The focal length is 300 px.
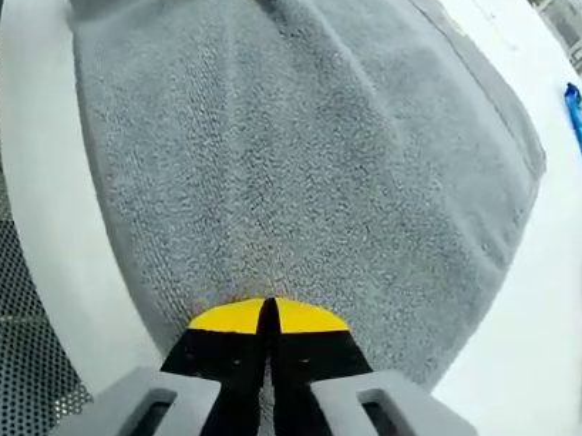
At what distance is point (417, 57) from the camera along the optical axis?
0.197 metres

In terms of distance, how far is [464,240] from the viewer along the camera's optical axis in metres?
0.163

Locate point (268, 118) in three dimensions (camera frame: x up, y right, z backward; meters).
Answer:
(0.048, -0.011, -0.140)

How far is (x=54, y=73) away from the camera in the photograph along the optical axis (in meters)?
0.111

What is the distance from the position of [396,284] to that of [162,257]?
10.9cm

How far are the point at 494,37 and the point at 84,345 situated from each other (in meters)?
0.503

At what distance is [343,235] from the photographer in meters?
0.140

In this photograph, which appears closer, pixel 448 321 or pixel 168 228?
pixel 168 228

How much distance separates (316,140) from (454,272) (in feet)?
0.361

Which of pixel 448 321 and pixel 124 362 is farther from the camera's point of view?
pixel 448 321

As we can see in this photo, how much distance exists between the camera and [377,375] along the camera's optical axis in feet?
0.219

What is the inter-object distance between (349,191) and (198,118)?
0.080 m

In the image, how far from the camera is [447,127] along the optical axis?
18.4 cm

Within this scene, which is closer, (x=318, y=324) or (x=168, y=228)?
(x=318, y=324)

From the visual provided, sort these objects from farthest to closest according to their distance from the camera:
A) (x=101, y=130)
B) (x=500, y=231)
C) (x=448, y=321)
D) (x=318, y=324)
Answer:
(x=500, y=231)
(x=448, y=321)
(x=101, y=130)
(x=318, y=324)

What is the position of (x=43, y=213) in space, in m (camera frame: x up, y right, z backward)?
(-0.003, -0.109, -0.101)

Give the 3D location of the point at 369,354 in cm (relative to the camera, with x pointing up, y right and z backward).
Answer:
(-6.7, 3.9, -13.3)

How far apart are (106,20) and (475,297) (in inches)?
11.08

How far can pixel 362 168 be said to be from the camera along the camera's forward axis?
0.151 meters

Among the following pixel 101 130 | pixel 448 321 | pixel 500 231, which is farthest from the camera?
pixel 500 231

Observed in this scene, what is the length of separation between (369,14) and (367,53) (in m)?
0.050

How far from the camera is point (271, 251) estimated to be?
0.128m

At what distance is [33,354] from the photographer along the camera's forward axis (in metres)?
0.086
